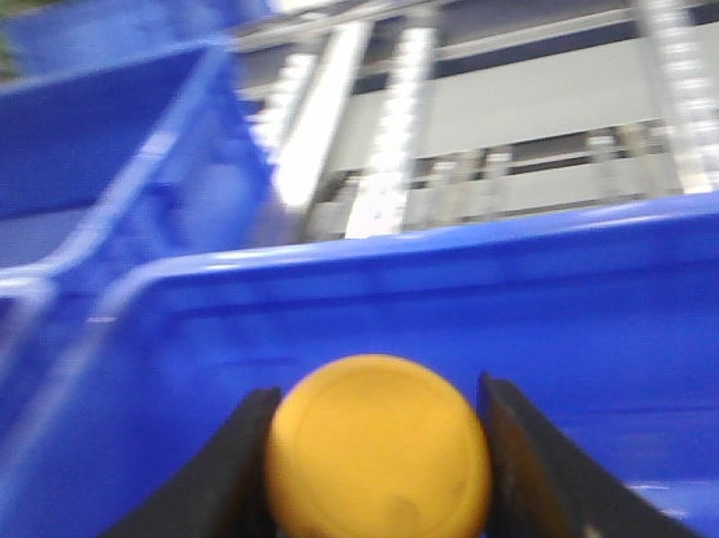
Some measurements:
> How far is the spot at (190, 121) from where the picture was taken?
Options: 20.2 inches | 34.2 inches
20.2 inches
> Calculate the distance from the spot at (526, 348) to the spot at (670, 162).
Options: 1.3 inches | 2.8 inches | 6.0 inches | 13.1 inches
13.1 inches
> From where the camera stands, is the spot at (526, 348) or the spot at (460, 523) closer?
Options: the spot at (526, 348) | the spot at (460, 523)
the spot at (460, 523)
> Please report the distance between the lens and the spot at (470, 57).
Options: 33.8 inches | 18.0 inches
33.8 inches
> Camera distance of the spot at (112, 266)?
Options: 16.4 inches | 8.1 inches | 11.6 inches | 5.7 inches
16.4 inches
